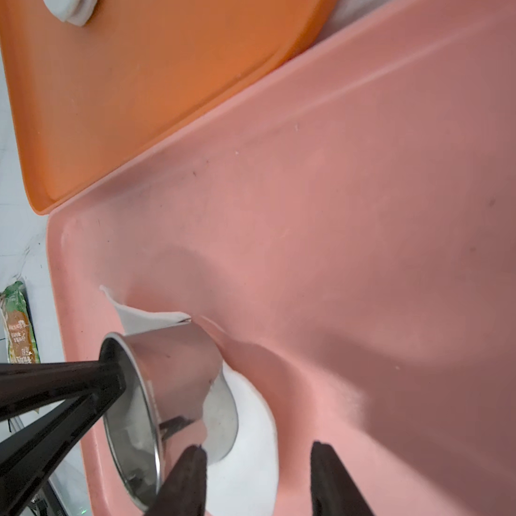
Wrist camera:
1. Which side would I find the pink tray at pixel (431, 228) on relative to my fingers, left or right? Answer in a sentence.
To line up with the pink tray at pixel (431, 228), the gripper must shift right.
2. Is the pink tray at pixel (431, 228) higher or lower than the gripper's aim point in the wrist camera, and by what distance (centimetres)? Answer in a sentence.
The up/down move of the end effector in its own frame that lines it up with the pink tray at pixel (431, 228) is 6.2cm up.
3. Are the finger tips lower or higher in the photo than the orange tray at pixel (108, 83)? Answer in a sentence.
The finger tips are lower in the photo.
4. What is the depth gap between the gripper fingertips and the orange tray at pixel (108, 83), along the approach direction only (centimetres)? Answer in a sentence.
The approach depth from the fingertips to the orange tray at pixel (108, 83) is about 14.7cm.
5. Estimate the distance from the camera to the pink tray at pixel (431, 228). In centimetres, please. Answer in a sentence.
From where the picture was taken, the pink tray at pixel (431, 228) is about 8.4cm away.
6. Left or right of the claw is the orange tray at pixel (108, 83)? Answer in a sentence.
For alignment with the orange tray at pixel (108, 83), the direction of travel is left.
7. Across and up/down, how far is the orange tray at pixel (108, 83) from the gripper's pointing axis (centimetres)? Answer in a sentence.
The alignment correction needed for the orange tray at pixel (108, 83) in the gripper's own frame is 8.9cm left and 10.2cm up.
